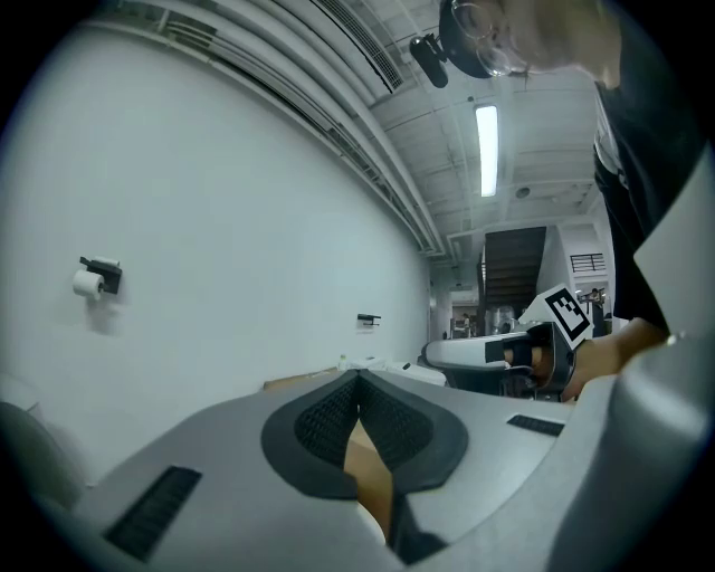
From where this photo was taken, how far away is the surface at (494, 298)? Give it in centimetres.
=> It's about 320.2 centimetres away.
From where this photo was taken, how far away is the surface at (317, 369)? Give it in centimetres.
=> It's about 110.4 centimetres away.
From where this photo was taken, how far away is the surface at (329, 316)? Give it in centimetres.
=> It's about 123.2 centimetres away.
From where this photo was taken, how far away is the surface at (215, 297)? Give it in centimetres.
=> It's about 65.0 centimetres away.
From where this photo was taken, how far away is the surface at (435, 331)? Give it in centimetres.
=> It's about 428.0 centimetres away.
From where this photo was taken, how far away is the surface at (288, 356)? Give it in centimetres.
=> It's about 93.8 centimetres away.
